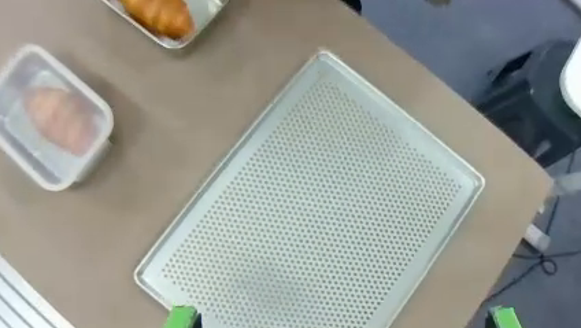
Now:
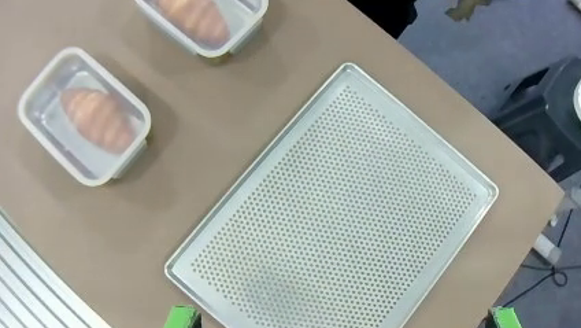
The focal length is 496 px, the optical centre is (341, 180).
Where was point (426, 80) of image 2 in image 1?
[405, 66]
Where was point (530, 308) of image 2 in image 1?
[520, 298]
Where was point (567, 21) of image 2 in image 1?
[550, 4]
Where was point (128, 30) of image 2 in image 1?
[90, 26]
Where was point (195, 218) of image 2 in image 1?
[164, 221]
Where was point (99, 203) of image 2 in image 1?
[64, 208]
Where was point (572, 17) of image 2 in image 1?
[554, 0]
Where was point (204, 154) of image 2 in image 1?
[172, 153]
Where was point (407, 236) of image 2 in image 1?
[389, 232]
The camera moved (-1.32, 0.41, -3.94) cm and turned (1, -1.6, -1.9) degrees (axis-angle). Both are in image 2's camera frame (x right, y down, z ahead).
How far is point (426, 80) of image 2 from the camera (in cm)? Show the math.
Match in image 1: (405, 66)
Lens distortion: small
Without the rotation = (405, 66) rotated by (-1, 1.6, 1.9) degrees = (422, 77)
Disparity in x = 422 - 426 = -4 px, too small to triangulate
Depth by eye ≈ 75.0 cm
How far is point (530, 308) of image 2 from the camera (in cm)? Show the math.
Match in image 1: (520, 298)
Lens distortion: too large to triangulate
Depth by eye ≈ 165.0 cm
